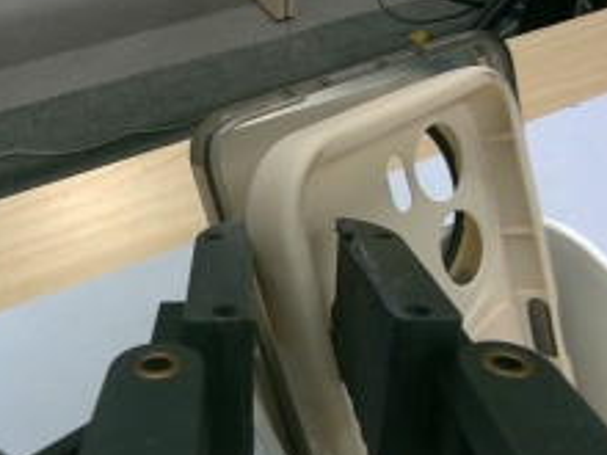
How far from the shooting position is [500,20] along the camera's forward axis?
1486mm

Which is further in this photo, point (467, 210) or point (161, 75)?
point (161, 75)

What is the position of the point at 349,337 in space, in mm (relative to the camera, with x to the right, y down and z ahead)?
(7, 16, 90)

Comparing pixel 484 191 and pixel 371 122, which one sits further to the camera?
pixel 484 191

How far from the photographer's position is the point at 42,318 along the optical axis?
252mm

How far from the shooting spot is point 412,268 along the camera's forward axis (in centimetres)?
8.6

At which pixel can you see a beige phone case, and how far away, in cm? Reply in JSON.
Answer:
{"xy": [406, 216], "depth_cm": 12.2}

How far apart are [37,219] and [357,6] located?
166.2 cm

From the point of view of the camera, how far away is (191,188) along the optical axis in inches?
13.34

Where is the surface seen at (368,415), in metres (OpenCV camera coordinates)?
(0.009, 0.026, 0.083)

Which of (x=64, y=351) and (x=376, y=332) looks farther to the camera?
(x=64, y=351)

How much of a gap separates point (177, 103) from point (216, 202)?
145.0 cm

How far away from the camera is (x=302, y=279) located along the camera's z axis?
94 millimetres

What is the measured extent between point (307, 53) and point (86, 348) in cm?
150.1

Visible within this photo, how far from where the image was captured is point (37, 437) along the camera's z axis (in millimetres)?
215

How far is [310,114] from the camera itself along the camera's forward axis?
105mm

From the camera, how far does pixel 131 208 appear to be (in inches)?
12.88

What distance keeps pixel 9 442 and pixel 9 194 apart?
1185mm
